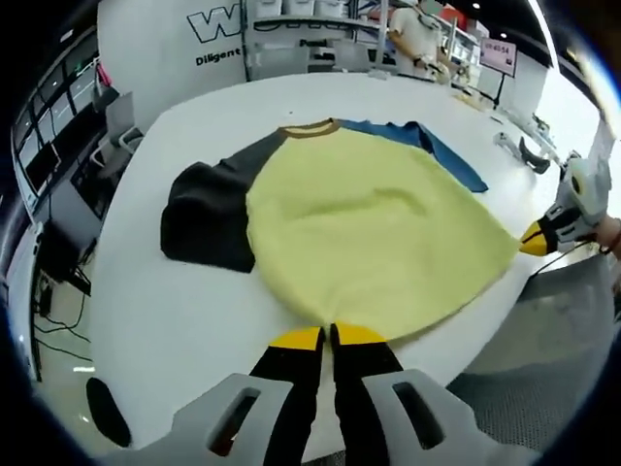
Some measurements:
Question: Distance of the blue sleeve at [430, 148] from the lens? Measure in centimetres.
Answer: 35.7cm.

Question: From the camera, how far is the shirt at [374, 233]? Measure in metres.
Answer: 0.233m.

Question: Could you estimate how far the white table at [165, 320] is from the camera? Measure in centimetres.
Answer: 16.7cm.

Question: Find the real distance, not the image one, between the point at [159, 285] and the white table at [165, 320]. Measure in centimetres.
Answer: 4.7cm.

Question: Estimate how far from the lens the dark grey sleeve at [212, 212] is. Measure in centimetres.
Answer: 23.7cm.

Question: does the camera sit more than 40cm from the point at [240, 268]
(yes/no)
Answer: No.

